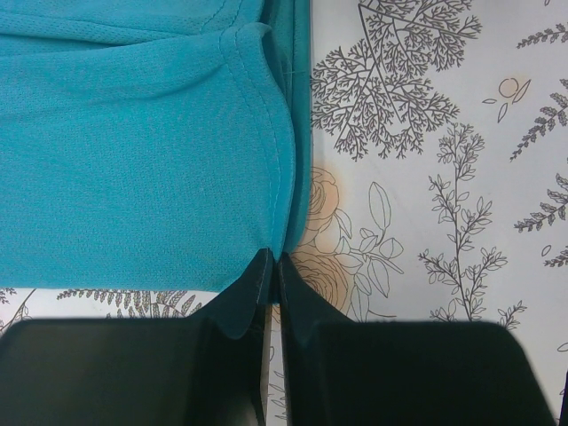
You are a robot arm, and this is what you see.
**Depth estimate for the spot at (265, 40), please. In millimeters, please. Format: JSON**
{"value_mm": 128}

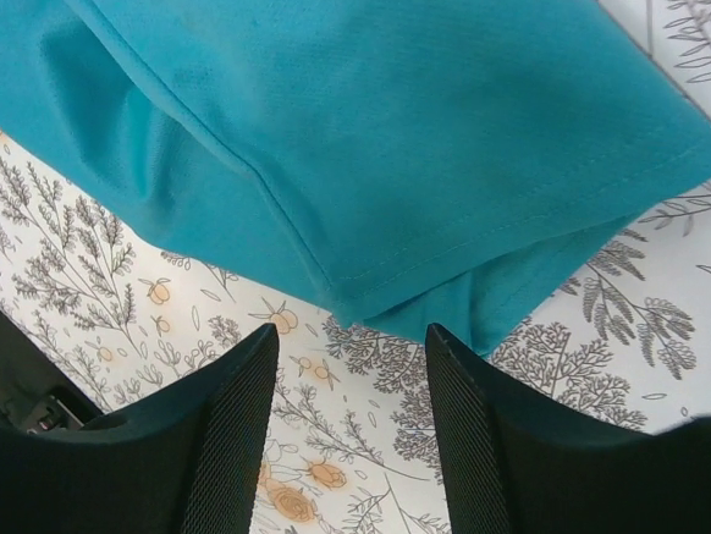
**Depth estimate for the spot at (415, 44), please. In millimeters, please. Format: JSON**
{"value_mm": 125}

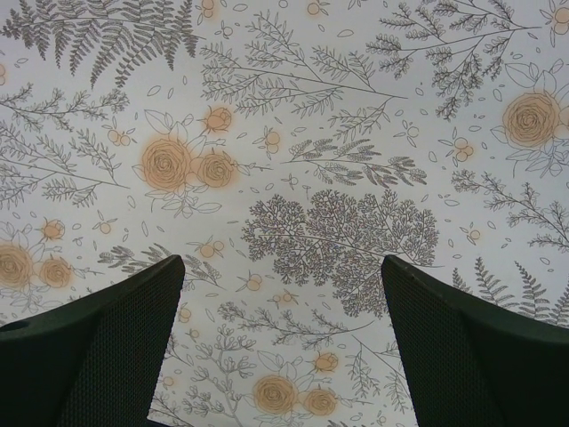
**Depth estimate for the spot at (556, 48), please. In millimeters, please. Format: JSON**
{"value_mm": 246}

